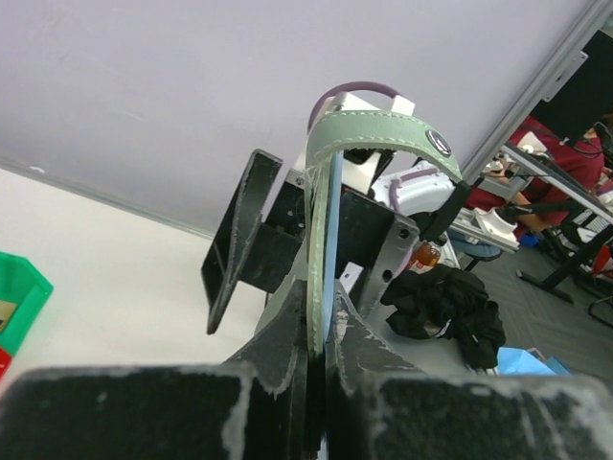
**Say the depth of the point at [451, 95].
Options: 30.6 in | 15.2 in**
30.6 in

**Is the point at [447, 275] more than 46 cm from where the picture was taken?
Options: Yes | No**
Yes

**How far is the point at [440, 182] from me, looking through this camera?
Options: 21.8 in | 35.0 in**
21.8 in

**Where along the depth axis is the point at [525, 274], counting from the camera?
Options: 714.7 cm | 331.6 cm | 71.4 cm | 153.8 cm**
331.6 cm

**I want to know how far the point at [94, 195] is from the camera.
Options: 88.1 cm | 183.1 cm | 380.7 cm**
88.1 cm

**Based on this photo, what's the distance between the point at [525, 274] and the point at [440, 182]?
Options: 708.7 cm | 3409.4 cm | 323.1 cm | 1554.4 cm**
323.1 cm

